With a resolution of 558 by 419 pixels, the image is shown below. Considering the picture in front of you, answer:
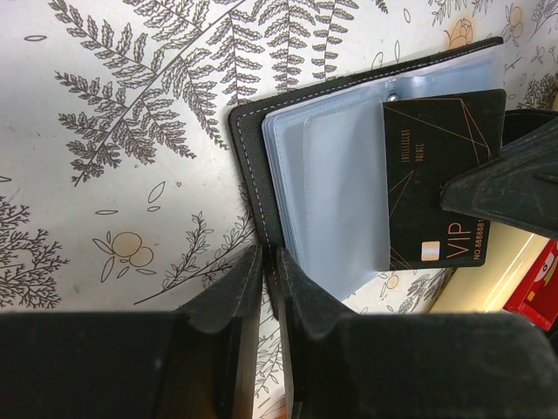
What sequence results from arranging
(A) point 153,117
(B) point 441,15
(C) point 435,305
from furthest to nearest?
(C) point 435,305, (B) point 441,15, (A) point 153,117

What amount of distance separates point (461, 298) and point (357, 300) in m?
0.073

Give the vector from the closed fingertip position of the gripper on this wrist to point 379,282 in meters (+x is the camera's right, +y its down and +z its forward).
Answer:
(0.064, 0.022, 0.047)

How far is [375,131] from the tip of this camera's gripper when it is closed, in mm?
72

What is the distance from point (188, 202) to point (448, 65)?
13.9 cm

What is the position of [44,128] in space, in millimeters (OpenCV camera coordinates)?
(-69, -25, 102)

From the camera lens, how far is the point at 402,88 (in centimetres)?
15.2

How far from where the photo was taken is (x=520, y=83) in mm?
203

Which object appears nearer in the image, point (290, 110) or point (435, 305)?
point (290, 110)

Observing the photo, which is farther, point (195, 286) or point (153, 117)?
point (195, 286)

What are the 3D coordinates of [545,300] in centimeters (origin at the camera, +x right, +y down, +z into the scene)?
(19.9, 6.4, 24.6)

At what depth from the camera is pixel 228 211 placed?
0.457 ft

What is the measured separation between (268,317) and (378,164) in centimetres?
8.9

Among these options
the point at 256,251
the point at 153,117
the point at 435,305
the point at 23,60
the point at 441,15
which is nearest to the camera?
the point at 23,60

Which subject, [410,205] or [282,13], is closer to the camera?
[282,13]

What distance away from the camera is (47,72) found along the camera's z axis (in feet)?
0.324

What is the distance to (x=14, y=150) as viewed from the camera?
0.330 feet

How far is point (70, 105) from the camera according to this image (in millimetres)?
104

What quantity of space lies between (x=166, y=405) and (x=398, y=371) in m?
0.027

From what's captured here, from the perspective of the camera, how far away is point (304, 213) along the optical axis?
0.143 m

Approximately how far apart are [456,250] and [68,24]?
0.594ft

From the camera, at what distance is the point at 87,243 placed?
11.8cm

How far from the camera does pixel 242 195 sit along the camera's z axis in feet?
0.460

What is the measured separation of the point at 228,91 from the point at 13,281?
0.319 ft

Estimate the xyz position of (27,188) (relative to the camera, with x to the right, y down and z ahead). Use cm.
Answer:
(-7.6, -0.8, 10.5)

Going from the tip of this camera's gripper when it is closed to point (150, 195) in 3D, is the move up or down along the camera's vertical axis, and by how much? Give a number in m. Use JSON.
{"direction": "up", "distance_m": 0.024}

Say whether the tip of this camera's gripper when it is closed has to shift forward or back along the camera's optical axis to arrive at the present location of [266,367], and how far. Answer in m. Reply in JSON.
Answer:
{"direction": "forward", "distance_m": 0.026}
